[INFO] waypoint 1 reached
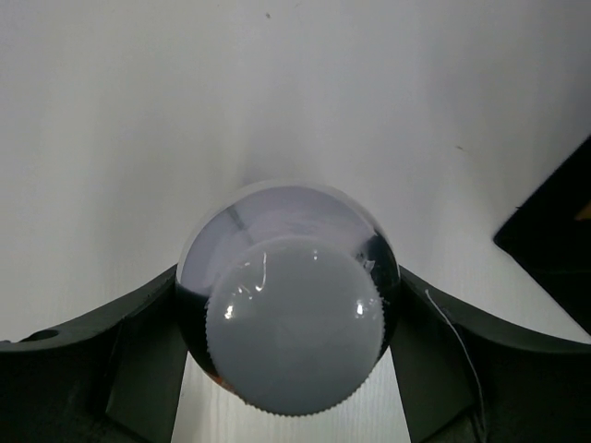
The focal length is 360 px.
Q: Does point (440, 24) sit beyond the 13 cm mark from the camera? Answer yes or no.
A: Yes.
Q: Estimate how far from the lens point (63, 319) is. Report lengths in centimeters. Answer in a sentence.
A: From the viewpoint of this photo, point (63, 319) is 23.1 cm away.
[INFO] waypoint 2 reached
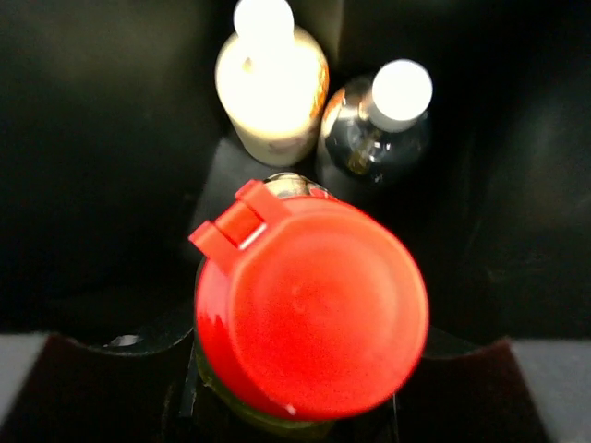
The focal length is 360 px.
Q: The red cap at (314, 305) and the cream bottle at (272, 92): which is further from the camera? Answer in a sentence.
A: Comparing how far the red cap at (314, 305) and the cream bottle at (272, 92) are from the camera, the farther is the cream bottle.
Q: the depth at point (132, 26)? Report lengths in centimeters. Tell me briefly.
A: The camera sees point (132, 26) at a depth of 16.3 cm.
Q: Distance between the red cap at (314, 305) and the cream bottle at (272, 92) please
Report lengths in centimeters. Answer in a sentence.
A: The red cap at (314, 305) and the cream bottle at (272, 92) are 19.0 cm apart.
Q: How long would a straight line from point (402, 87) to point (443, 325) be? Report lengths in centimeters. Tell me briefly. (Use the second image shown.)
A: The estimated distance from point (443, 325) to point (402, 87) is 11.8 cm.
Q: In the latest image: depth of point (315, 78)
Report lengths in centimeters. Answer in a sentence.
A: The distance between the camera and point (315, 78) comes out to 21.8 cm.
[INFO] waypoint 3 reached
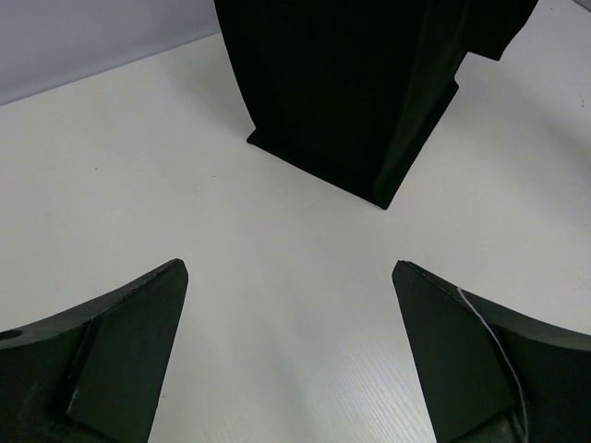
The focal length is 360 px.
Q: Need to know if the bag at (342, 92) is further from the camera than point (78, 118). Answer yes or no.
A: No.
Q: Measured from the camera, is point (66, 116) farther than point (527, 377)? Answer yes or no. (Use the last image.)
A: Yes.
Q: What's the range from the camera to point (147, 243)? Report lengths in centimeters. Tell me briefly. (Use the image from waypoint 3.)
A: The distance between the lens and point (147, 243) is 42.5 cm.
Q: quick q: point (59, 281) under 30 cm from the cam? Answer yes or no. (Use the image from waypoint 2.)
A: Yes.
